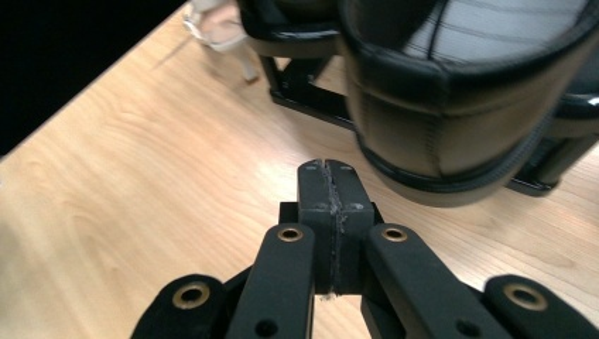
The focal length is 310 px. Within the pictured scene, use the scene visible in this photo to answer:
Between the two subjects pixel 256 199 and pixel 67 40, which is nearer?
pixel 256 199

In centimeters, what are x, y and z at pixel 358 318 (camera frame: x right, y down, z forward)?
(4.3, 10.8, 22.1)

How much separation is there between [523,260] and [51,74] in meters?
0.637

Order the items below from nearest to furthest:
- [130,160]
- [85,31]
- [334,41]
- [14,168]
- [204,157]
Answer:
[334,41], [204,157], [130,160], [14,168], [85,31]

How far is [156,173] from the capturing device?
329mm

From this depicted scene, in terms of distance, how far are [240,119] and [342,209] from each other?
275 millimetres

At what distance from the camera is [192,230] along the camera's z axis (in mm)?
285

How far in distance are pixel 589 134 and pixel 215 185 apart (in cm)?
27.7

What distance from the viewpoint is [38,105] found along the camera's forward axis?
446 mm

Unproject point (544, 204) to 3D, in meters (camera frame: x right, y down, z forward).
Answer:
(0.185, 0.026, 0.229)

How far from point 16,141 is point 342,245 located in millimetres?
523

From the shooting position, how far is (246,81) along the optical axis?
0.365m

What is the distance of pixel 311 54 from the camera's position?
22.3 centimetres

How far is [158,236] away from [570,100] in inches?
12.41

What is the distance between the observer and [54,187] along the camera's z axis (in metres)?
0.354

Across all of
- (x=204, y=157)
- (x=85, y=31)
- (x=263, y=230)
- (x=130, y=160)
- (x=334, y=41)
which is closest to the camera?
(x=334, y=41)

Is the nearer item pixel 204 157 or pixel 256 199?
pixel 256 199

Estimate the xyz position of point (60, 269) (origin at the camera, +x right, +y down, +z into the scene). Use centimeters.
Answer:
(-23.3, 9.8, 29.8)

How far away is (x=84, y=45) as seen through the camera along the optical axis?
1.596 ft

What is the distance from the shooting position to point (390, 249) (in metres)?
0.068

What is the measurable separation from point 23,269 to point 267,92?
1.015 ft

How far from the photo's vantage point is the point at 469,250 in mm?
225

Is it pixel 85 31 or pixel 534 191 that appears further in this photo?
pixel 85 31
